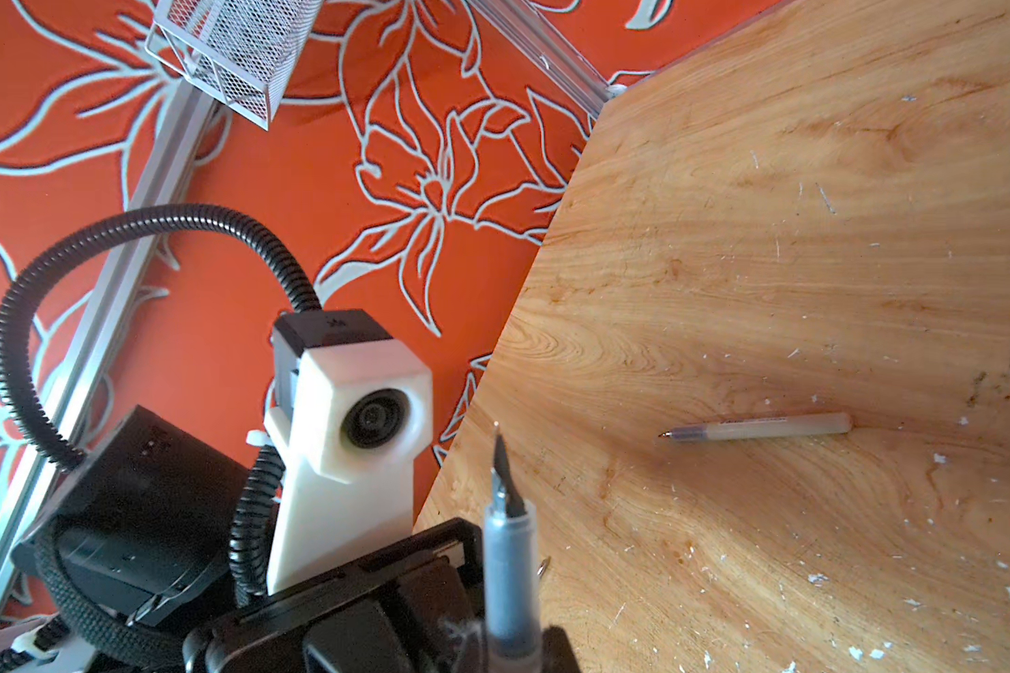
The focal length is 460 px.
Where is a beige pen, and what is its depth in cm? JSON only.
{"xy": [833, 422], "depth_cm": 24.3}
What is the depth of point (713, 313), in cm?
35.0
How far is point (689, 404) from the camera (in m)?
0.337
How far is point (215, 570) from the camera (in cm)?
18.3
